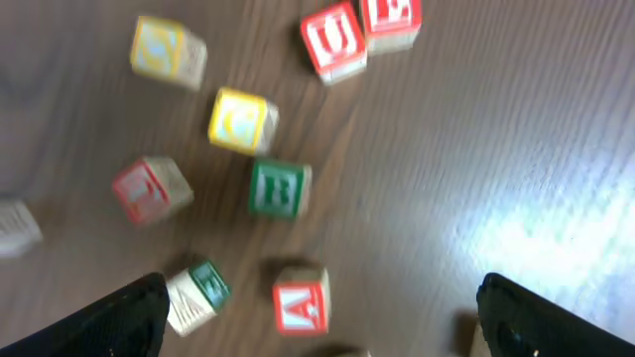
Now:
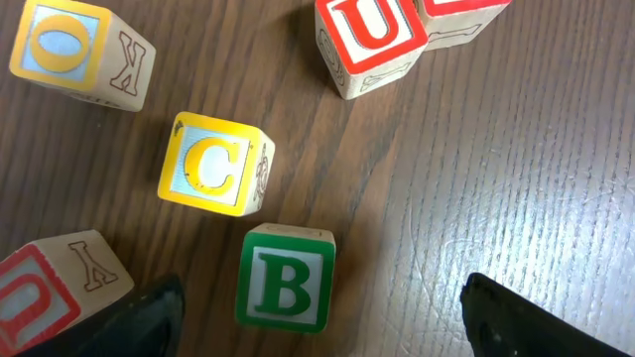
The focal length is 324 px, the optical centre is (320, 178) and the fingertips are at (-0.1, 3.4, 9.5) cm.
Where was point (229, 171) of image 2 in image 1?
[248, 125]
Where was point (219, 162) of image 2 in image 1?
[243, 120]
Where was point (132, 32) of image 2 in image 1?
[193, 37]
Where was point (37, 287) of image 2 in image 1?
[146, 184]
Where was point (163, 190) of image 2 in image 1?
[210, 137]
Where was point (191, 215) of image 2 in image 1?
[226, 157]
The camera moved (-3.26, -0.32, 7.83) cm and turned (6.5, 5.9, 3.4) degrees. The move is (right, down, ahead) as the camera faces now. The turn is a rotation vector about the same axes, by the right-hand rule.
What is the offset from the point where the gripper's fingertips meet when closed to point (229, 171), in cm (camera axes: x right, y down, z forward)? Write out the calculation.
Match in image 1: (248, 125)
Lens distortion: small
Without the rotation = (248, 125) rotated by (-6.5, -5.9, -3.4) degrees = (211, 167)
Shift in x = 211 − 229 = -18 px
Pixels from centre = 211 − 320 = -109 px
Depth = (focal length × move right − pixels from centre × move ahead) / shift = (324 × (-3.26) − (-109) × 7.83) / (-18) = (-1056.24 − (-853.47)) / (-18) = -202.77 / (-18) = 11.3 cm
Right of the camera = (x − centre x) × depth / focal length = (229 − 320) × 11.3 / 324 = -3.2 cm
Down from the camera = (y − centre y) × depth / focal length = (171 − 178) × 11.3 / 324 = -0.2 cm
Offset = (right, down, depth) − fingertips = (-3.2, -0.2, 11.3) − (-0.1, 3.4, 9.5) = (-3.1, -3.6, 1.8) cm
Would closing now pinch that exact spot? no
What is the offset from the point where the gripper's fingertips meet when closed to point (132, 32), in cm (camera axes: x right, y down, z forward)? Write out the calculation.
Match in image 1: (193, 37)
Lens distortion: small
Without the rotation = (193, 37) rotated by (-6.5, -5.9, -3.4) degrees = (152, 82)
Shift in y = 82 − 32 = 50 px
Pixels from centre = 82 − 178 = -96 px
Depth = (focal length × move down − pixels from centre × move ahead) / shift = (324 × (-0.32) − (-96) × 7.83) / 50 = (-103.68 − (-751.68)) / 50 = 648 / 50 = 13.0 cm
Right of the camera ≈ -7.6 cm
Down from the camera ≈ -6.0 cm
Offset = (right, down, depth) − fingertips = (-7.6, -6.0, 13.0) − (-0.1, 3.4, 9.5) = (-7.5, -9.4, 3.5) cm
Would closing now pinch that exact spot? no
